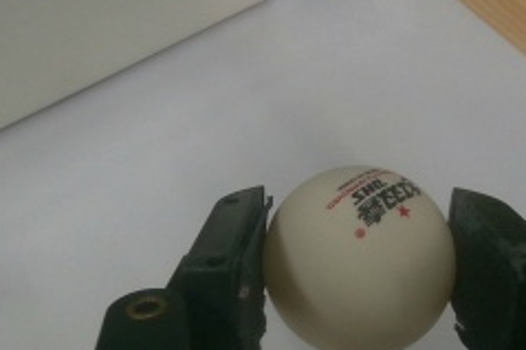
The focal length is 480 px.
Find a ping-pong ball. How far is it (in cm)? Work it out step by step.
Position in the image: (359, 256)
Endpoints: (265, 263), (454, 263)
Size in the image = 454 − 265 = 189 px
Real size ≈ 3.6 cm
Distance = focal length × real size / size in the image = 480 × 3.6 / 189 = 9.1 cm
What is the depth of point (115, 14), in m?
0.25
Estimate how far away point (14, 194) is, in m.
0.26
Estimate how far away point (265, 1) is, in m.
0.33
